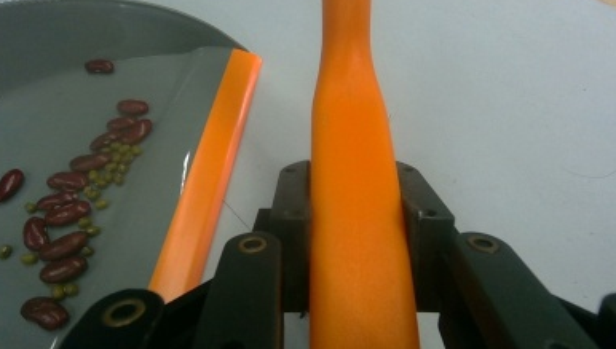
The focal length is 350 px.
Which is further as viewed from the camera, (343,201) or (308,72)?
(308,72)

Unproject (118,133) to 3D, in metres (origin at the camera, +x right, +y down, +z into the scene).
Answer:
(-0.093, -0.020, 0.171)

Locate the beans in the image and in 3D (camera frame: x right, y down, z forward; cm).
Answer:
[66,211], at (-10.2, 1.5, 14.8)

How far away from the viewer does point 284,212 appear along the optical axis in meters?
0.079

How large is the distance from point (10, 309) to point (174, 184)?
0.241ft

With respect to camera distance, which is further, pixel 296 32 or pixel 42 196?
pixel 296 32

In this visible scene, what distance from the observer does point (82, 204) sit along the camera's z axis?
0.151 meters

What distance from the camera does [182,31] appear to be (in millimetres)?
194

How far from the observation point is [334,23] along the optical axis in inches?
4.58

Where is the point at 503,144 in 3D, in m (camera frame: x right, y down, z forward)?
(0.103, -0.016, 0.179)

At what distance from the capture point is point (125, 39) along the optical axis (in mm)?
197

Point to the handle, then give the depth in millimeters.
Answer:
[353,139], 96 millimeters

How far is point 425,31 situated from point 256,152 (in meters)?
0.140

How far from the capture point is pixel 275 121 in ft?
0.587

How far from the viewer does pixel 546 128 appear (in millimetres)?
186

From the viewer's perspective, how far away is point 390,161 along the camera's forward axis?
9.2 cm

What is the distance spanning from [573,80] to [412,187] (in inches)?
7.41

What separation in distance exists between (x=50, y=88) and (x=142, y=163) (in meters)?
0.073

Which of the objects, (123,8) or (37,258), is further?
(123,8)
